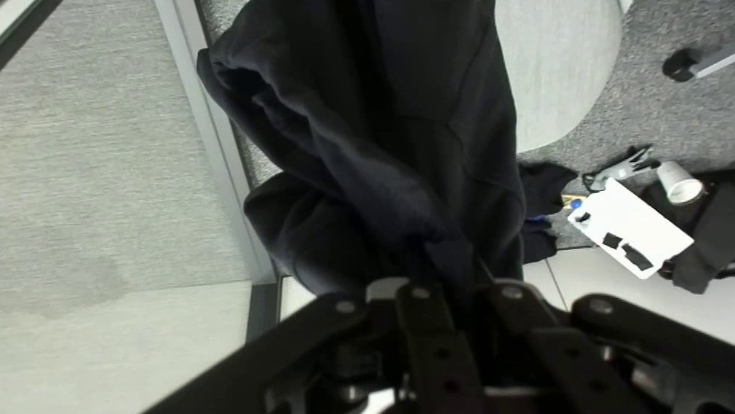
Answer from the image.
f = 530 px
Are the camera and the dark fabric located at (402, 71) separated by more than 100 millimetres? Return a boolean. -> true
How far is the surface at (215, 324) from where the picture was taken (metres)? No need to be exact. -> 1.81
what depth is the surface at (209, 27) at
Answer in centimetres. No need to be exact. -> 125
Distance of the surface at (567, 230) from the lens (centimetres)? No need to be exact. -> 183
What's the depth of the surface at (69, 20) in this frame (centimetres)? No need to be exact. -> 120
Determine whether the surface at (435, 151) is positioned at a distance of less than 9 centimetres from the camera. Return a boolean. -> false
